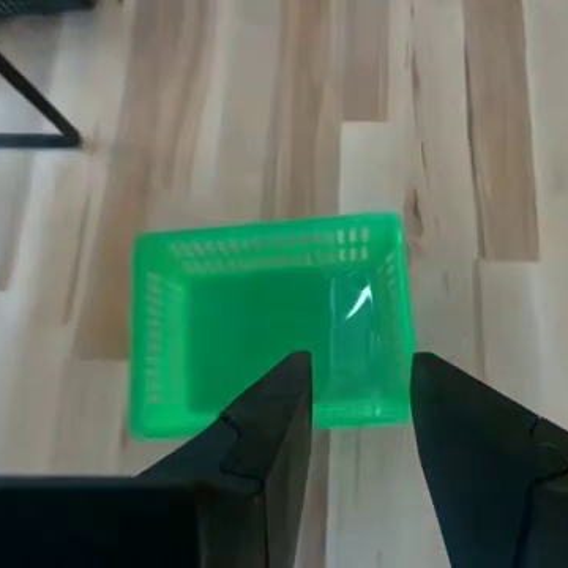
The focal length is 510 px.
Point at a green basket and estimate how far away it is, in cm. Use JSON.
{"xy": [262, 291], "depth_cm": 34.2}
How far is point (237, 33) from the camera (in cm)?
40.0
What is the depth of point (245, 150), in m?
0.37
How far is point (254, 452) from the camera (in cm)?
6.4
